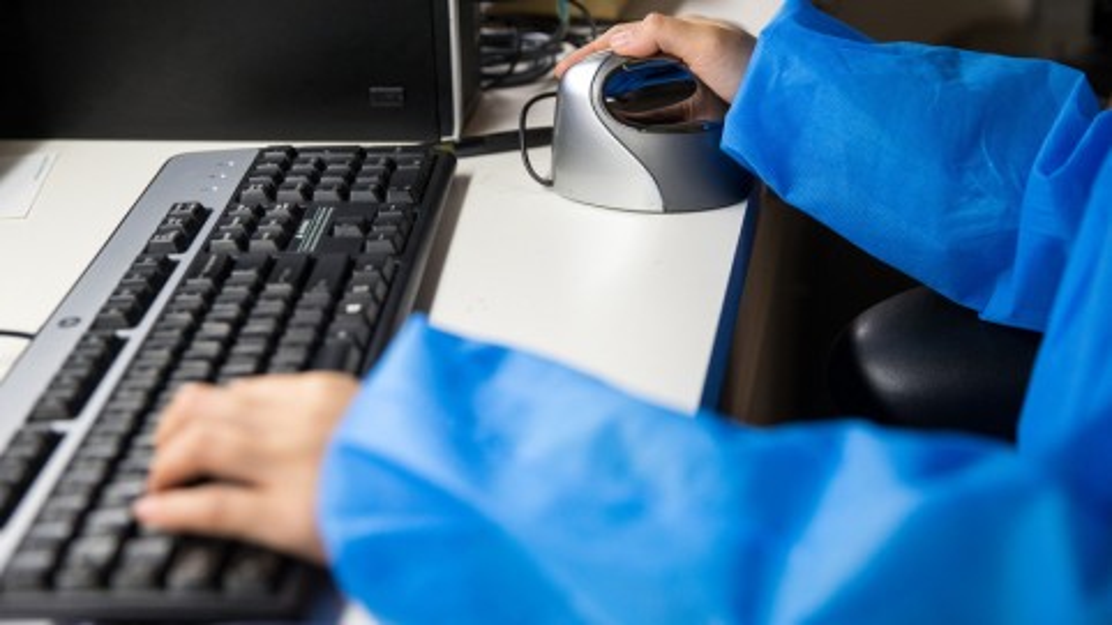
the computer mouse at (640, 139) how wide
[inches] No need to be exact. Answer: about 3 in
